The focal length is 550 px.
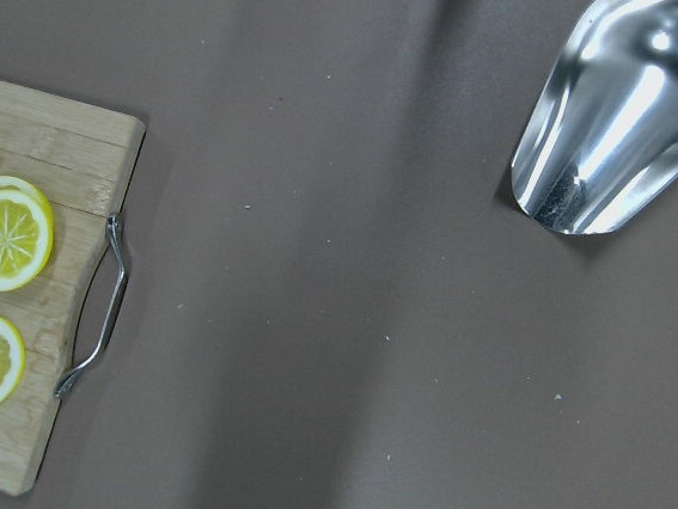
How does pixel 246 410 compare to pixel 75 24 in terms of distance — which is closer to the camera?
pixel 246 410

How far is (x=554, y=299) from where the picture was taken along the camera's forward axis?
1.080 ft

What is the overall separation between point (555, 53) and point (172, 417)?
325 mm

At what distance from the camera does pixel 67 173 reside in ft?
1.11

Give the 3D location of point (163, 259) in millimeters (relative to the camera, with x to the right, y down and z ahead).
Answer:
(-111, 3, 347)

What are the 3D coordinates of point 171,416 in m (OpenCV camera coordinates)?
(-0.103, 0.100, 0.338)

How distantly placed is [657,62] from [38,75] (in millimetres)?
381

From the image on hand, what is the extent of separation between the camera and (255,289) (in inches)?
13.44

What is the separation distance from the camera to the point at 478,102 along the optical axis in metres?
0.34

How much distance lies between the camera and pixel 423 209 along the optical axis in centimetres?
33.9

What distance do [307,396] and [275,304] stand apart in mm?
59

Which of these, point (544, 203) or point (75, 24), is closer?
point (544, 203)

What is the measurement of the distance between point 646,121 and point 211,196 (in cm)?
25.8

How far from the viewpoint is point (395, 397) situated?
0.33 metres

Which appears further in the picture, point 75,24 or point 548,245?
point 75,24

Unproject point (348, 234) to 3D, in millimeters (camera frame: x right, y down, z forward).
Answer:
(6, -12, 341)

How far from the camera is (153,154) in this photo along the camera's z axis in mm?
353

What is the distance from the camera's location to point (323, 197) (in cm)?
34.4

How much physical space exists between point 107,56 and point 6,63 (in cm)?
7.1

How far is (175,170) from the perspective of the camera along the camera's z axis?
351 millimetres

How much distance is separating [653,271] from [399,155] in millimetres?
163
